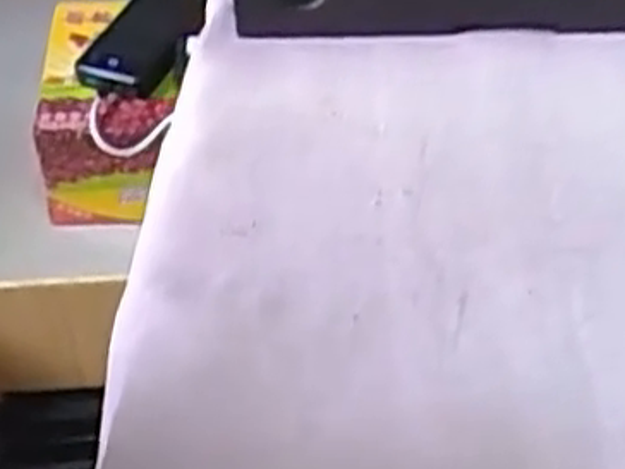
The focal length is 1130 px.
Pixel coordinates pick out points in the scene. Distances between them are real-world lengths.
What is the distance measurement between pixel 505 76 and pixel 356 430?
17.5 cm

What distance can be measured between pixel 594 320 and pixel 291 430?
9.7 cm

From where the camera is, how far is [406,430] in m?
0.303

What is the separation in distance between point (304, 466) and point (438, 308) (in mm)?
72

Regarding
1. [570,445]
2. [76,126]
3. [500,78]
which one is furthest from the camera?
[76,126]

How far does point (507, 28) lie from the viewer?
0.435m

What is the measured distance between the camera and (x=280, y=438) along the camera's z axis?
29.7 cm

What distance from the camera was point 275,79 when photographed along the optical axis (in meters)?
0.421

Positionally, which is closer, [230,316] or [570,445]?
[570,445]

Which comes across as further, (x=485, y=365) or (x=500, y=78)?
(x=500, y=78)

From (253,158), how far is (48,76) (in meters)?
0.791

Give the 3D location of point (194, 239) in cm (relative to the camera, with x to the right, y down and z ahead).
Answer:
(-3.6, 0.2, 35.2)

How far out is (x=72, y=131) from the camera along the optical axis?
1055mm

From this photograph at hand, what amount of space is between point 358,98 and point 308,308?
0.108 metres

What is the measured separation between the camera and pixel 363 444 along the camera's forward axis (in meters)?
0.299

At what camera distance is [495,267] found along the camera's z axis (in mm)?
351

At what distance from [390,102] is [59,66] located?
78.4cm

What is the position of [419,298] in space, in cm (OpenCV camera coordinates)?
(3.2, 1.9, 34.0)

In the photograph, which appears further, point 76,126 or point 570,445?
point 76,126

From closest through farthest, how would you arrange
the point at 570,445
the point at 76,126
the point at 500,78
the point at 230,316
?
the point at 570,445 → the point at 230,316 → the point at 500,78 → the point at 76,126

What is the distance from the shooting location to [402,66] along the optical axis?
1.405ft

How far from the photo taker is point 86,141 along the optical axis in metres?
1.058

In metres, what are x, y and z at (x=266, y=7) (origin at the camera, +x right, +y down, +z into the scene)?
(-0.017, -0.083, 0.426)
